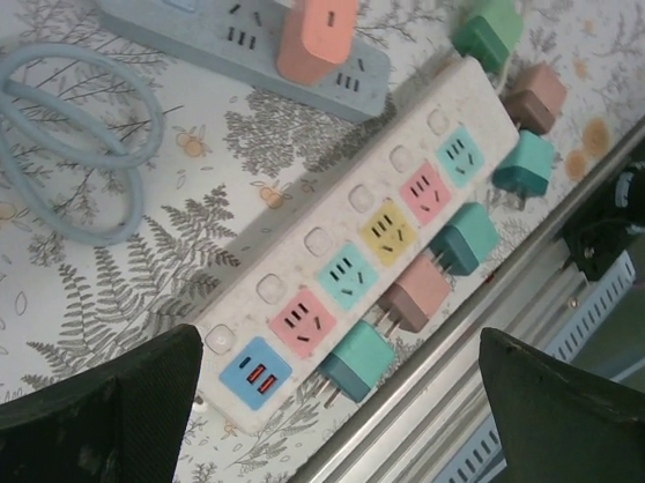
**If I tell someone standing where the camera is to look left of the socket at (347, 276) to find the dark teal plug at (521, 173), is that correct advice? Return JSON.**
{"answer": "no"}

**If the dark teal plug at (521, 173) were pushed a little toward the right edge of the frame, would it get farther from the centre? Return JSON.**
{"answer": "yes"}

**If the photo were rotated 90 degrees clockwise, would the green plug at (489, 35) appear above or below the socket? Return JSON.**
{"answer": "below"}

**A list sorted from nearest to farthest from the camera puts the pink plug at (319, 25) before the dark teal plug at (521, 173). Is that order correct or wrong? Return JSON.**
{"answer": "correct"}

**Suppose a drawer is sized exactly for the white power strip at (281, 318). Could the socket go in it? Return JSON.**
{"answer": "yes"}

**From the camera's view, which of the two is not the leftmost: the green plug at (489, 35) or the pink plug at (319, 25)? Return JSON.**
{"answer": "the green plug"}

